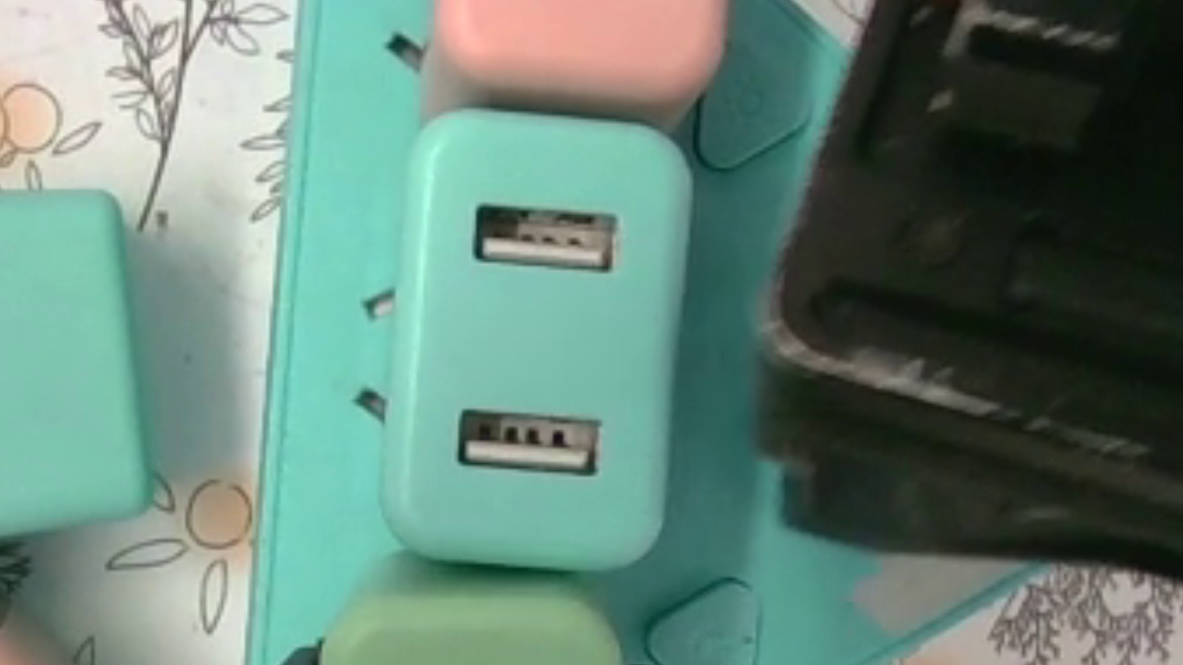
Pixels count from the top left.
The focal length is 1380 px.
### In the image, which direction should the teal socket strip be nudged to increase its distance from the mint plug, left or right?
left

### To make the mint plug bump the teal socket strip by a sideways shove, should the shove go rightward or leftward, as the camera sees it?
leftward

